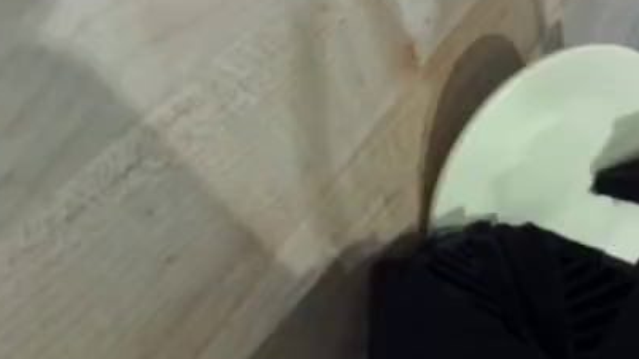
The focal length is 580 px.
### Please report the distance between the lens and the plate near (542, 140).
Roughly 18.7cm.

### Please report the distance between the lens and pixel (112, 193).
Roughly 10.4cm.

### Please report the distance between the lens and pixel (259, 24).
Roughly 12.6cm.

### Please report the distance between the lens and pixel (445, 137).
Roughly 18.2cm.

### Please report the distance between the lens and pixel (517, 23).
Roughly 22.9cm.

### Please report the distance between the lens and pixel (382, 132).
Roughly 16.6cm.

